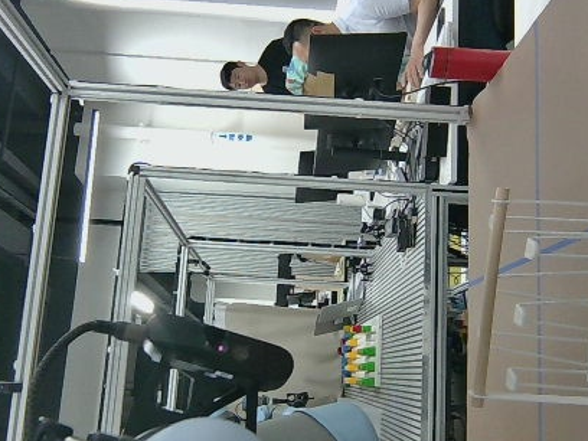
* **depth of pixel column 415, row 284:** 7.0 feet
* **line length pixel column 422, row 307 to pixel column 578, row 234:** 3.9 feet
* **farther from camera (pixel column 434, row 265 vs pixel column 454, row 111):** Pixel column 434, row 265
* **spatial distance pixel column 565, row 163 to pixel column 415, row 284:** 3.9 feet
* **depth at pixel column 578, row 234:** 2.9 feet
* **camera depth of pixel column 434, row 242:** 6.7 feet
* **pixel column 565, row 163 depth from viewpoint:** 3.2 feet
* **range to pixel column 422, row 307:** 6.6 feet
